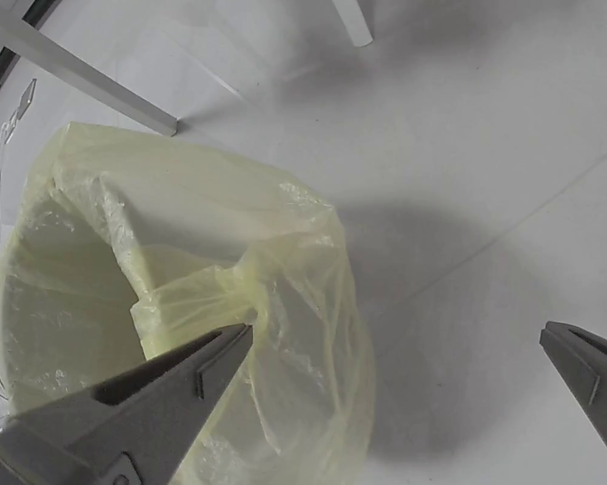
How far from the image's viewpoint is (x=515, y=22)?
0.253 meters

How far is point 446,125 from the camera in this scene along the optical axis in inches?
11.48

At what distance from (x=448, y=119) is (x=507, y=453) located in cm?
35.5

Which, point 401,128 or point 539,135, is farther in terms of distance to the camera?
point 401,128

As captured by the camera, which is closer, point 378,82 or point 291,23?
point 378,82

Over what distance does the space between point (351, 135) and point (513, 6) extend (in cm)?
26.9

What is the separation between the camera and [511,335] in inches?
9.93

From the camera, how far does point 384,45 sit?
33.3 cm

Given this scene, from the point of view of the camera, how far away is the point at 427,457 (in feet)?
0.924

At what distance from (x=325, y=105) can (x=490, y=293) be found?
28.7 cm

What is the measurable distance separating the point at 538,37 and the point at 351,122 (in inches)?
9.90

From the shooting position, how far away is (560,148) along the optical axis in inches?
9.15

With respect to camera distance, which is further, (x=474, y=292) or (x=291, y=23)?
(x=291, y=23)

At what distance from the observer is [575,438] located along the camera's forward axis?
0.213 metres

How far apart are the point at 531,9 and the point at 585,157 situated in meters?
0.206

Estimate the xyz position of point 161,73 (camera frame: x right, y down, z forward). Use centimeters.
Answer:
(-28.8, -30.2, 54.3)

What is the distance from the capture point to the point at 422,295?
0.296 metres

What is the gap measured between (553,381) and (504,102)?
0.292 m

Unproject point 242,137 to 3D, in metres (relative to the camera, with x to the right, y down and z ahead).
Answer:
(-0.088, -0.139, 0.421)

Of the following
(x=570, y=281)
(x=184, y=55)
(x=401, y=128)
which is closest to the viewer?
(x=570, y=281)

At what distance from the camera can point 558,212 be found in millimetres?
233

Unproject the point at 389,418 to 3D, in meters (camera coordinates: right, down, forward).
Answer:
(0.077, 0.185, 0.303)

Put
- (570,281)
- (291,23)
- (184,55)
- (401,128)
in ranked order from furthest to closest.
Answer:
1. (184,55)
2. (291,23)
3. (401,128)
4. (570,281)
